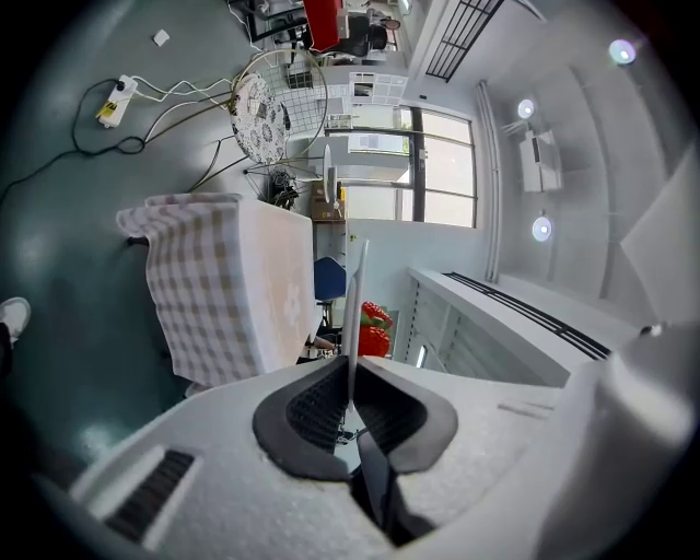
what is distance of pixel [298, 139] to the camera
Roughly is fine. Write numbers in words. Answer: Two hundred twelve centimetres
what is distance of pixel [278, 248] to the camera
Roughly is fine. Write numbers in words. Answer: Fifty-one centimetres
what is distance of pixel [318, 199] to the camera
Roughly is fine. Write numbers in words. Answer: Three hundred twenty-one centimetres
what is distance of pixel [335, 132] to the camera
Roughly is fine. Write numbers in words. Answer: Three hundred sixty-three centimetres
